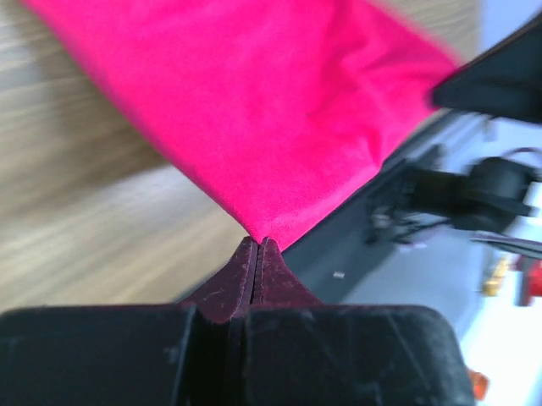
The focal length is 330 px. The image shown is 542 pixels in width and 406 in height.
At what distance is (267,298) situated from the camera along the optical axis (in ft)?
0.264

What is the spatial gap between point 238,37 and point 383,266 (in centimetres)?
37.7

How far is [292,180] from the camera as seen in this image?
16.2 cm

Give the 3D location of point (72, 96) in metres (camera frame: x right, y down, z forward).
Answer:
(-0.120, -0.066, 0.196)

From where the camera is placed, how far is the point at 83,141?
0.205 m

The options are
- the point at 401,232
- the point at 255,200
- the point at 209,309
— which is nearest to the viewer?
the point at 209,309

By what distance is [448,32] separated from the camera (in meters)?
0.487

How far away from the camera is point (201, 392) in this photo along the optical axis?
0.149 ft

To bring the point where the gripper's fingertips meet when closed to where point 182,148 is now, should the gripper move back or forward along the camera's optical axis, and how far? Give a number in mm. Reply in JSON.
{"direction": "forward", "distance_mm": 29}

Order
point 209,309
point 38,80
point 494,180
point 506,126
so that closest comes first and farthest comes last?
1. point 209,309
2. point 38,80
3. point 494,180
4. point 506,126

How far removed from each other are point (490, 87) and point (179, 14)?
21.9cm

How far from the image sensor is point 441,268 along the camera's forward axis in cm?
64.5

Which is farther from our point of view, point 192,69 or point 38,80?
point 192,69

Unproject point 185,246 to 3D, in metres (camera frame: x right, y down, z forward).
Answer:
(-0.071, 0.031, 0.268)

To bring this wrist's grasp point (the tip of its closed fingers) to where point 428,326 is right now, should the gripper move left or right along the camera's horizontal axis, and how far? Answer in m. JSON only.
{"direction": "right", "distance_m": 0.021}

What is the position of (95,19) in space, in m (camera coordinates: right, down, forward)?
(-0.102, -0.108, 0.188)

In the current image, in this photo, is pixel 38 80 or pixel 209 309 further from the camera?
pixel 38 80

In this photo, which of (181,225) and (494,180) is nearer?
(181,225)

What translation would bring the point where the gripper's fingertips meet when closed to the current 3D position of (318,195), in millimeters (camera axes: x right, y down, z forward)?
(28, -22, 10)

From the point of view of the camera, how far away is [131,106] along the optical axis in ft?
0.598

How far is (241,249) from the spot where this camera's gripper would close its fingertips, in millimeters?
26

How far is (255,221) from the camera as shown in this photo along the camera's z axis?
0.144 meters

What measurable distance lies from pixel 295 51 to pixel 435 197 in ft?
0.918

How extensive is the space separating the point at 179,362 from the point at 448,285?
76.7 cm

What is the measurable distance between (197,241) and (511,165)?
366mm

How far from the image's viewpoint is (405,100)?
0.248m

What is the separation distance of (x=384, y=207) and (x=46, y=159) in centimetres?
39.0
